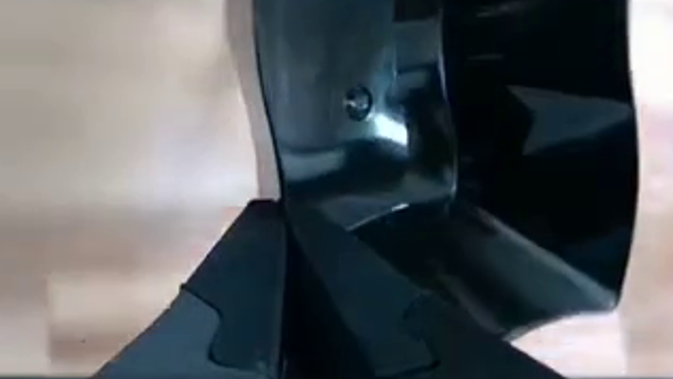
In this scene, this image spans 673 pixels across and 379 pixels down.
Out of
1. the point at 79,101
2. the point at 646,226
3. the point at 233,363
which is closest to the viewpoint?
the point at 233,363

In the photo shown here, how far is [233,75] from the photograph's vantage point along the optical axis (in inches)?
15.06

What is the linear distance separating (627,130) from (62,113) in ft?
0.88

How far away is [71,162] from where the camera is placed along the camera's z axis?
0.34 metres

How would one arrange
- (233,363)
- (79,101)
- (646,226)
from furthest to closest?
(646,226) > (79,101) > (233,363)

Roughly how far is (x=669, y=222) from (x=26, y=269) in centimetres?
49.4

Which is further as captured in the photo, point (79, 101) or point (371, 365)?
point (79, 101)

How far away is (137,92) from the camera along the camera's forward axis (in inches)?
13.93

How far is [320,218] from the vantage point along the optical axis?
0.10 meters

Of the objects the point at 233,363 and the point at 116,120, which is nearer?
the point at 233,363

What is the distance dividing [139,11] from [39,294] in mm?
155

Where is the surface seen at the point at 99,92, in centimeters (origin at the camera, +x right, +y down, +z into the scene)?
(-12.3, -5.0, 34.2)

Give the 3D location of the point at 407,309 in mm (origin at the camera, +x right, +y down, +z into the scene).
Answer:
(7, 12, 74)

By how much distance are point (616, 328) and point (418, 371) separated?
55.5cm

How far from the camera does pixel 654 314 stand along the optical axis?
0.60 meters

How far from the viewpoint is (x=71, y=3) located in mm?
330

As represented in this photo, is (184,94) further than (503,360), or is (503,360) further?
(184,94)

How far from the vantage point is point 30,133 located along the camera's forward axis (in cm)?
32.6

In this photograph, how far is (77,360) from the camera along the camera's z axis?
0.35m

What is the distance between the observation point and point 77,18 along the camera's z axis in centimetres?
33.2

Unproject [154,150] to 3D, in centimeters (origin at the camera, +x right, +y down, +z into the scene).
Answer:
(-9.8, -2.1, 36.2)

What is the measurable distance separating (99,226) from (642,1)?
0.45 m

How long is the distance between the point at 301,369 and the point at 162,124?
0.29 metres
